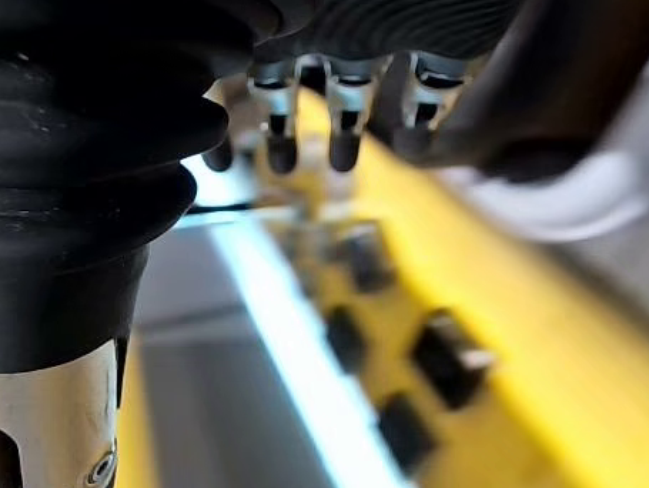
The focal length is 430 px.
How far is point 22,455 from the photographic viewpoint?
0.251ft

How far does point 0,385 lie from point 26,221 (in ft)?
0.109

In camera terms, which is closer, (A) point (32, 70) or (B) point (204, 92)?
(A) point (32, 70)

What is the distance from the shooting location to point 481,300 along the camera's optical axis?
62.4cm

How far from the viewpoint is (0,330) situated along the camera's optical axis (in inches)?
2.40

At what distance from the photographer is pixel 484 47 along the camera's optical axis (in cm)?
10.7

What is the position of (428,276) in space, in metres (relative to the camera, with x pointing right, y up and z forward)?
(0.160, -0.049, 0.694)

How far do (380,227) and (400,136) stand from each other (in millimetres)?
610

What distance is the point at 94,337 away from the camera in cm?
7.2

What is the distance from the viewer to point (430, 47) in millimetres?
104

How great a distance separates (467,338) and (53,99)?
0.668 meters

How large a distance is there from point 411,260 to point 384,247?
0.218 feet

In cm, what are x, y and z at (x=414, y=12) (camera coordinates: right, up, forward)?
(1.9, 4.8, 9.0)

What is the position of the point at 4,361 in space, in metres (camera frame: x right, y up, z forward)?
(-0.051, -0.019, 0.064)

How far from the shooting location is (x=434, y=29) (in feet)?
0.318

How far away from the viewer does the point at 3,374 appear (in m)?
0.066

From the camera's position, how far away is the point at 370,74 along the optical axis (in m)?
0.142

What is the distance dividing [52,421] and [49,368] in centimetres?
1.4
